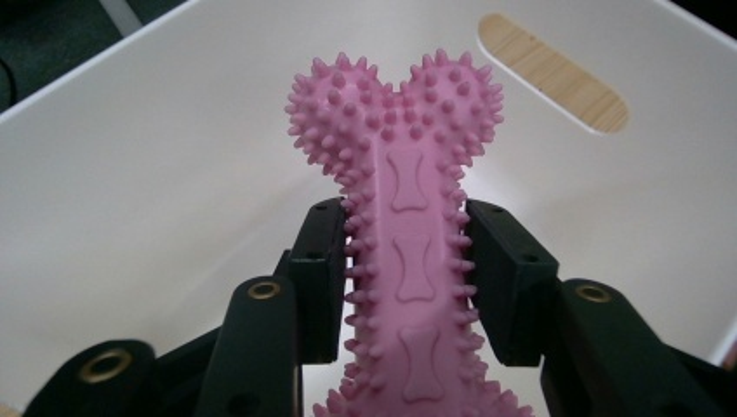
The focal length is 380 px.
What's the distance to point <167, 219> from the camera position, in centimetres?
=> Approximately 19.1 cm
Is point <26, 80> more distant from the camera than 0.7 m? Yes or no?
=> Yes
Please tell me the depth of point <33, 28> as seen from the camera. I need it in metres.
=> Approximately 1.229 m
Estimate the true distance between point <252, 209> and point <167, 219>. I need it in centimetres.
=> Approximately 5.3 cm
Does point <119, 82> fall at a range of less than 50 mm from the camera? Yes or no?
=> No
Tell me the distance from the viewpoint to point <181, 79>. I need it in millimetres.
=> Approximately 148 mm
